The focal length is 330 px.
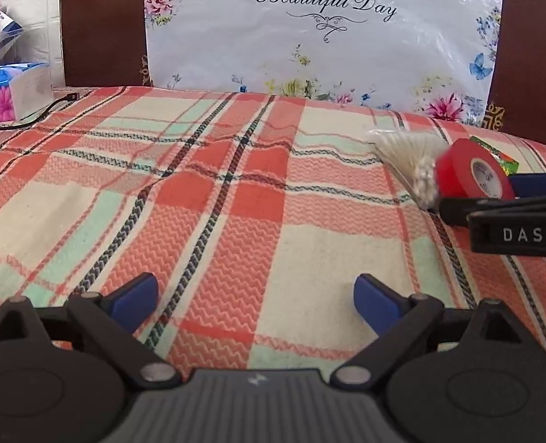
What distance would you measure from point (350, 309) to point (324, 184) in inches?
4.01

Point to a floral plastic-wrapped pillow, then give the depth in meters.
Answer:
(321, 25), 0.338 meters

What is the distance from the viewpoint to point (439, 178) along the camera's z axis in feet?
0.658

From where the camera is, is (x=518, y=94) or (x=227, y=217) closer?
(x=227, y=217)

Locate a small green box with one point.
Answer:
[499,156]

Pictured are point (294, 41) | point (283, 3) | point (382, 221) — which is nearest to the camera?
point (382, 221)

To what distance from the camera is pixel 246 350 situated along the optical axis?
12.5 centimetres

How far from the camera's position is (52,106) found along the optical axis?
0.309 m

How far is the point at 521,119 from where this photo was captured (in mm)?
359

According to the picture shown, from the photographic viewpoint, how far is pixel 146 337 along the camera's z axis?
12.4cm

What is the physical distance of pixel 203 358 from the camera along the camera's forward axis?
12.0 centimetres

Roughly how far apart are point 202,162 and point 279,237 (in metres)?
0.091

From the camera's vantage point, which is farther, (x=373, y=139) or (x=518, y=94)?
(x=518, y=94)

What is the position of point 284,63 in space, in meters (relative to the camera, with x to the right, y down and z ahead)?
(0.016, -0.193, 0.374)

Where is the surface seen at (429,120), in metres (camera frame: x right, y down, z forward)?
(0.185, -0.115, 0.347)

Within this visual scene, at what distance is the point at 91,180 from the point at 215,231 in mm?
104

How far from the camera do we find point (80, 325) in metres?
0.072

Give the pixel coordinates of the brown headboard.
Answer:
[100,12]

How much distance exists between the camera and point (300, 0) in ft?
1.059

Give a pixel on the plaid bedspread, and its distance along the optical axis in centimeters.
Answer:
[219,190], 21.0 centimeters

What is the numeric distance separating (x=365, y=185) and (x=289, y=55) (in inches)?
9.03
